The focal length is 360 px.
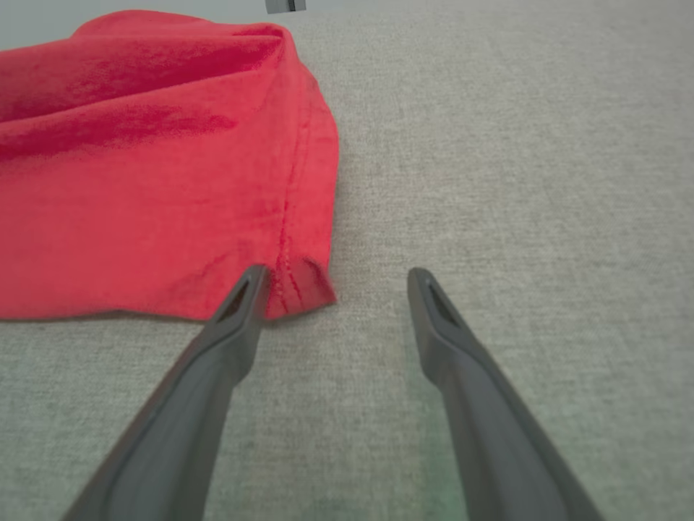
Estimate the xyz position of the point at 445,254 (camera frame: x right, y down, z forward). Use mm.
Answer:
(34, -2, 123)

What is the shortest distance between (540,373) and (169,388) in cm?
9.5

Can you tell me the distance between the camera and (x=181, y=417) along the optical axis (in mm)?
62

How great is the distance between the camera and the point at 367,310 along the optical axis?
0.114m

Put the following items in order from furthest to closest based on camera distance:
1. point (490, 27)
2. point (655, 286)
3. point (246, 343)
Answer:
point (490, 27) → point (655, 286) → point (246, 343)

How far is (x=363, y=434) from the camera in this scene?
96 mm

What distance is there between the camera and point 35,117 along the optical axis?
15.9 cm

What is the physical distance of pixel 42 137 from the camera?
0.524 ft

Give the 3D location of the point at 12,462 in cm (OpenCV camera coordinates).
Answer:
(-9.8, 6.0, 9.7)

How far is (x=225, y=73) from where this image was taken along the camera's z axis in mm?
192

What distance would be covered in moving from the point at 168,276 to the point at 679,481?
15.8 cm

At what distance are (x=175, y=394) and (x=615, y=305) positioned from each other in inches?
4.86

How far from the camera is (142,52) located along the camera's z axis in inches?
6.82

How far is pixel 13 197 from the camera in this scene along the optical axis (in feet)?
0.495

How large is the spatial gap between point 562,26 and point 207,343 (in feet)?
0.944

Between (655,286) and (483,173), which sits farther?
(483,173)

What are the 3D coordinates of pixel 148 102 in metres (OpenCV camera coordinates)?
(-0.098, -0.078, 0.169)

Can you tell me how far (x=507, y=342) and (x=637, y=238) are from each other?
0.063 meters

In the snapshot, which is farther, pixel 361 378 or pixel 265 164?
pixel 265 164

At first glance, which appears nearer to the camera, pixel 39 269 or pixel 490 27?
pixel 39 269

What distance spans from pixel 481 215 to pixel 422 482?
0.293 ft

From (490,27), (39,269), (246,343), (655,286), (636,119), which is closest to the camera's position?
(246,343)

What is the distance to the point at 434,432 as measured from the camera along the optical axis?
95 mm
